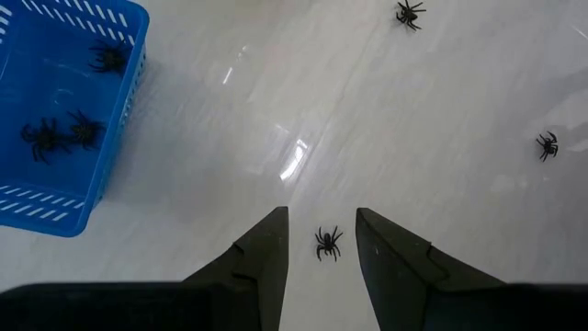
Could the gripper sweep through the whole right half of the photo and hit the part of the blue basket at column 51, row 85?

No.

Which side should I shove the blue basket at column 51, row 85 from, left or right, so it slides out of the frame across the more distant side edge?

Left.

